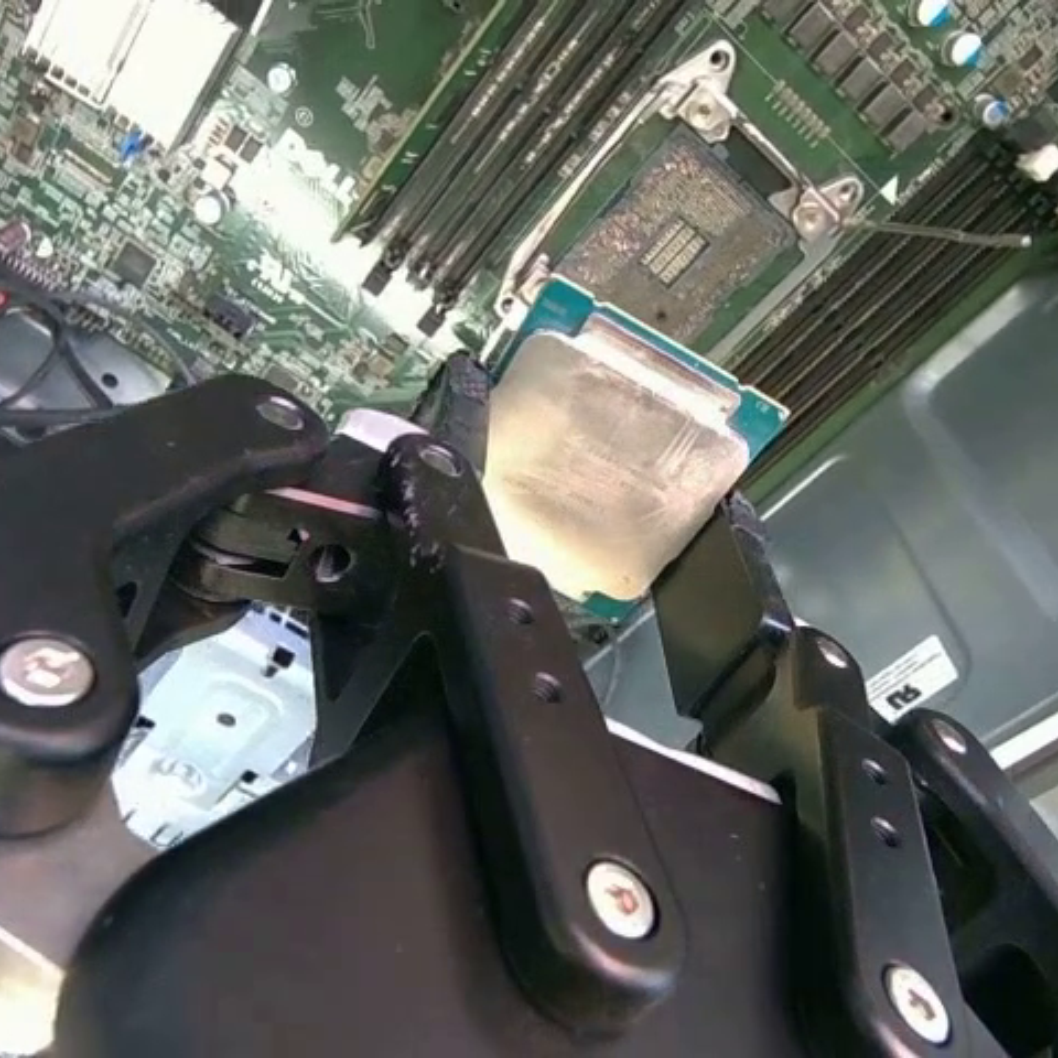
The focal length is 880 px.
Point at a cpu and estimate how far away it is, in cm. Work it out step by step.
Pixel: (613, 452)
Edges: (490, 390), (705, 519)
Apparent span = sqrt((705 - 490)^2 + (519 - 390)^2) = 251 px
Real span: about 4.2 cm
Distance = focal length * real span / apparent span = 880 * 4.2 / 251 = 14.7 cm
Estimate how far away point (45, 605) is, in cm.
6.5
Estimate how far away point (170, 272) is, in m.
0.282
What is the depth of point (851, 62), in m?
0.241
